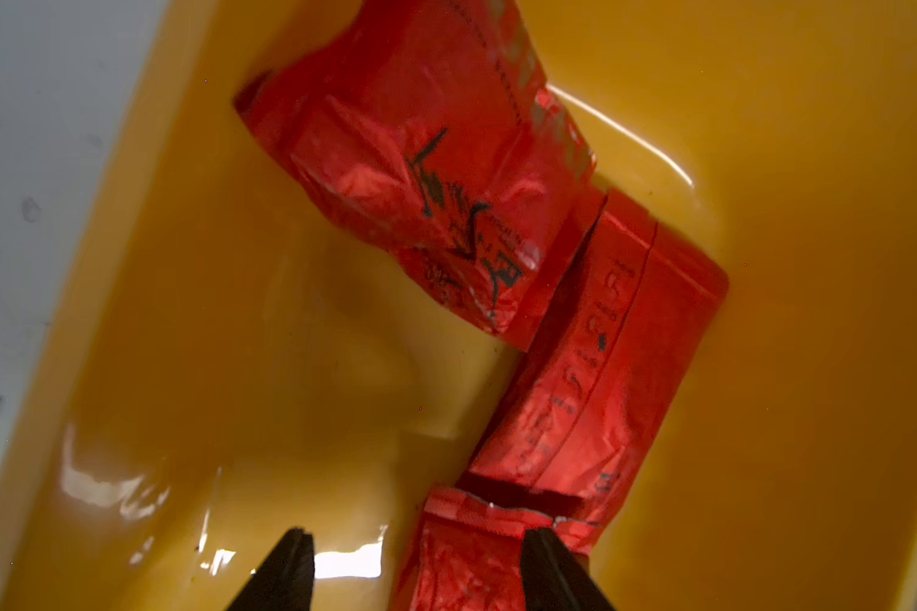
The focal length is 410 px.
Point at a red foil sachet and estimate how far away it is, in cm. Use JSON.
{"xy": [417, 127], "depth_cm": 8.1}
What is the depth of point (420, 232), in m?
0.090
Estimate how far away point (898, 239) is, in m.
0.098
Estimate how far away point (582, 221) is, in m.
0.119
